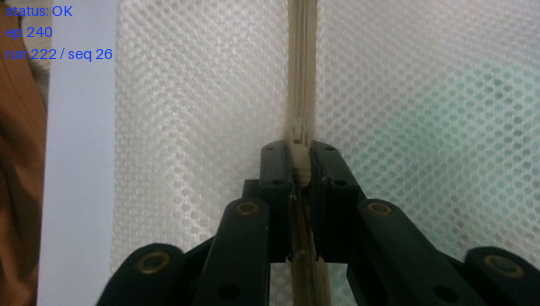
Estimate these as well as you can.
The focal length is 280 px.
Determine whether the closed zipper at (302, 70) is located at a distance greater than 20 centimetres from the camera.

No.

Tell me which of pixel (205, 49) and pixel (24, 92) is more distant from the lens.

Pixel (24, 92).

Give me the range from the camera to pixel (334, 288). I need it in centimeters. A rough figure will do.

9 centimetres.

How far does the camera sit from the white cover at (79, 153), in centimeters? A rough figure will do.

12 centimetres.

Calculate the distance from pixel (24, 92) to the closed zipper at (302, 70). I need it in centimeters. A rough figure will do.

19 centimetres.

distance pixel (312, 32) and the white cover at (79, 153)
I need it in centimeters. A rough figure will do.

11 centimetres.

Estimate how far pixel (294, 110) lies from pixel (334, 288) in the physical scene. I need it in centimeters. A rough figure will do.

6 centimetres.

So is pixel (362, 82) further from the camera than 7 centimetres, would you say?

Yes.

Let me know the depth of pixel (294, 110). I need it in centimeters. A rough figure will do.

10 centimetres.

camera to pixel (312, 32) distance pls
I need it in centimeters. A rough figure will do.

11 centimetres.

